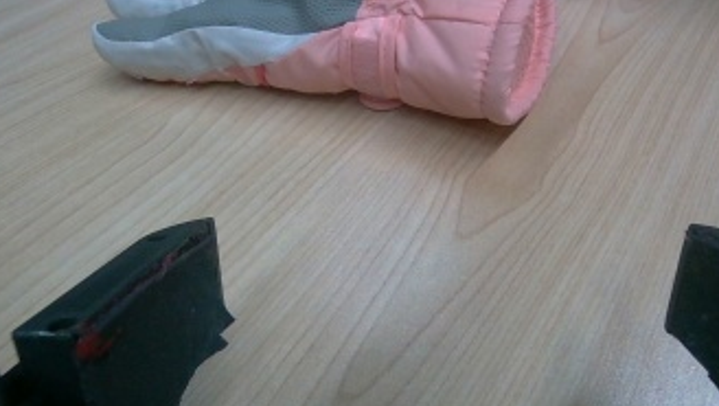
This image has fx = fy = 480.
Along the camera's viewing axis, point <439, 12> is 16 centimetres out.
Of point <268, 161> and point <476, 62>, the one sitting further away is point <268, 161>.
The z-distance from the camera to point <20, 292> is 15 centimetres.
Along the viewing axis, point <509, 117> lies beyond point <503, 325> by 4 centimetres.
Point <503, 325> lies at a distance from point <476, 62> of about 8 centimetres.
